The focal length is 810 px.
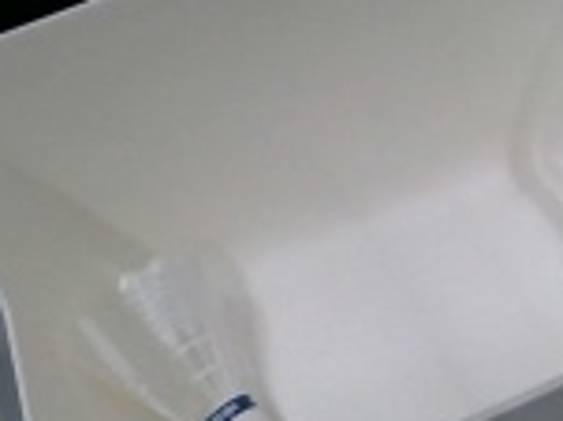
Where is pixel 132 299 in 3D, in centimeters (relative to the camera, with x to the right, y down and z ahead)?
(-6.1, 3.7, 33.2)

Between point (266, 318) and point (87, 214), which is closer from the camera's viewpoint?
point (87, 214)

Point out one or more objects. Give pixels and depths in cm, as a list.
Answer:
- shuttlecock (203, 378): 31.6 cm

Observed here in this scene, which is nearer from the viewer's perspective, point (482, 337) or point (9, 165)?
point (9, 165)

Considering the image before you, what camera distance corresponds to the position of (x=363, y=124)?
338 mm

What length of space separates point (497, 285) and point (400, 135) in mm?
76

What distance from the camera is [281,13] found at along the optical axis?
0.947ft

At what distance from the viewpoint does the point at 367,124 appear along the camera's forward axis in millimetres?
339

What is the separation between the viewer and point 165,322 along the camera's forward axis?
33.0 cm

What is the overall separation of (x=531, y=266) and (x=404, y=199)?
64 mm

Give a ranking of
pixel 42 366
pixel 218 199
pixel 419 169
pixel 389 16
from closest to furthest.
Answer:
pixel 42 366 → pixel 389 16 → pixel 218 199 → pixel 419 169

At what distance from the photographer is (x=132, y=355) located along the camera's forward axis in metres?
0.319

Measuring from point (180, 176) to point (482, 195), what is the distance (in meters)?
0.143

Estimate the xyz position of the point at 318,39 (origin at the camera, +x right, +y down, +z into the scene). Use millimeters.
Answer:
(14, -63, 302)

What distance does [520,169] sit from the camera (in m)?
0.376

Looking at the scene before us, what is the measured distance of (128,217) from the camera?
1.060ft

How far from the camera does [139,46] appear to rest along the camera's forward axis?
0.275 m

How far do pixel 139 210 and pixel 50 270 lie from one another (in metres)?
0.044
